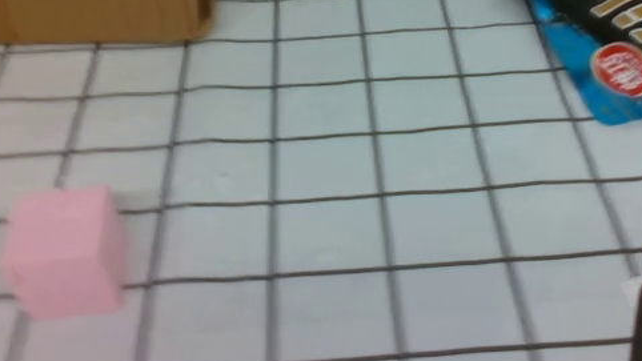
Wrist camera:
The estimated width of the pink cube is 48 mm.
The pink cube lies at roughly 302 mm from the camera.
